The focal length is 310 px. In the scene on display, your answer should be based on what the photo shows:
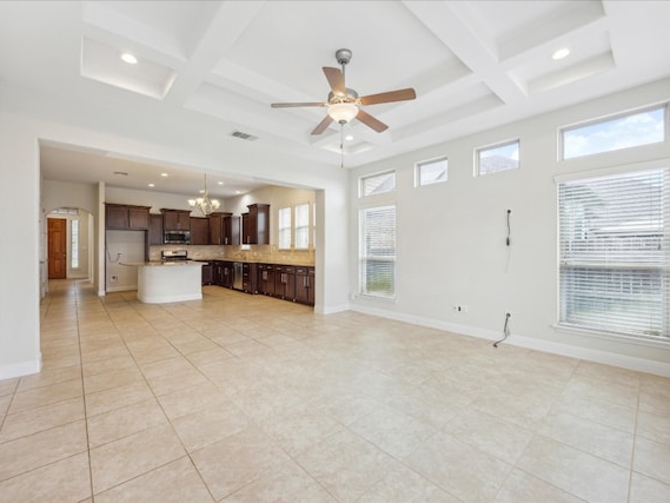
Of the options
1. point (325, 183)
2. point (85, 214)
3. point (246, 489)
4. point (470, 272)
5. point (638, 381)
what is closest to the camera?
point (246, 489)

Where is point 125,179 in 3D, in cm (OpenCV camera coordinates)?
(-555, -190, 805)

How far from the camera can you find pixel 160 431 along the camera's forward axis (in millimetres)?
2184

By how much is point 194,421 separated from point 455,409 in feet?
6.77

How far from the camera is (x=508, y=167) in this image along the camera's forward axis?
4.41 m

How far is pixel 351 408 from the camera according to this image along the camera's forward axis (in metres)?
2.58

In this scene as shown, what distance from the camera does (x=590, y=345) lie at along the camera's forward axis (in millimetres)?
3731

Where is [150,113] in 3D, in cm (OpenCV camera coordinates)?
(-231, -172, 380)

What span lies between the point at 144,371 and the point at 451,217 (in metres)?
4.58

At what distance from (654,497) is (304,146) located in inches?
199

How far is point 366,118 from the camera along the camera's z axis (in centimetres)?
315

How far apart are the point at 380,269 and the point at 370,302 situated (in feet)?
2.30

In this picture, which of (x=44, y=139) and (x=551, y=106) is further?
(x=551, y=106)

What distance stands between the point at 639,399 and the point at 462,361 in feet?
4.83

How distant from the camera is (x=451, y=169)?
4.92 meters

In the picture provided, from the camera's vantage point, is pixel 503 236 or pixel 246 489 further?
pixel 503 236

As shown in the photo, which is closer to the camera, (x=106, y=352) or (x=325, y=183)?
(x=106, y=352)

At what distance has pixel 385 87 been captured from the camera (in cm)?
369

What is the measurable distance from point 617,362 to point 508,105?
3177 mm

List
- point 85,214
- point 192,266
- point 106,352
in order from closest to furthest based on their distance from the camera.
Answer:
point 106,352 < point 192,266 < point 85,214

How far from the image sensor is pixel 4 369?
3.01m

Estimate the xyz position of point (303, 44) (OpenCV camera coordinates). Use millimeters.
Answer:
(-301, -1929, 2883)

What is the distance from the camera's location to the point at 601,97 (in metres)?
3.62
